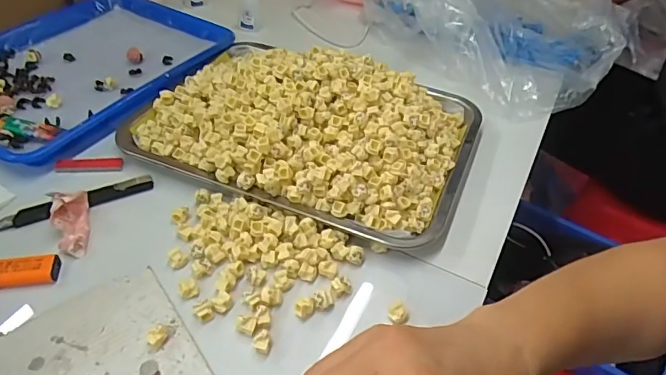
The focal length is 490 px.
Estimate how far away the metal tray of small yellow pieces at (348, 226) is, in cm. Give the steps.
Opposite edges: (126, 121), (449, 229)
Actual size: about 36.4 cm
Size in the image = sqrt((449 - 126)^2 + (229 - 121)^2) = 341 px
Distance from the camera = focal length * actual size / size in the image = 490 * 36.4 / 341 = 52.3 cm
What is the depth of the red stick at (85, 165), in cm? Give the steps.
Opposite edges: (54, 165), (123, 163)
Actual size: about 7.1 cm
Size in the image = sqrt((123 - 54)^2 + (165 - 163)^2) = 69 px
Distance from the camera = focal length * actual size / size in the image = 490 * 7.1 / 69 = 50.4 cm
